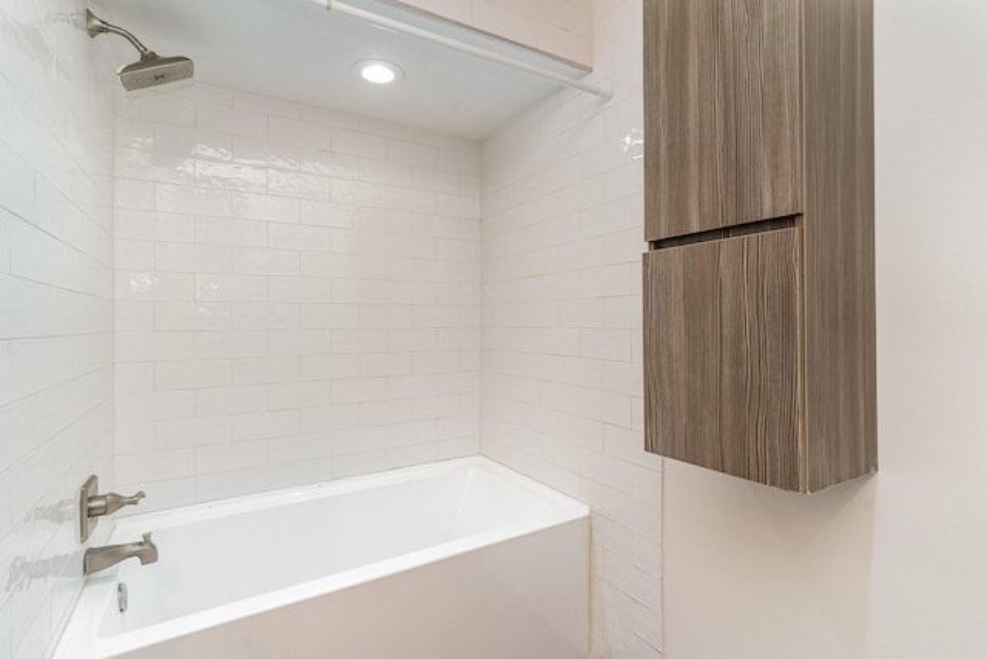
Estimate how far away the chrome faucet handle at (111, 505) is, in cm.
141.5
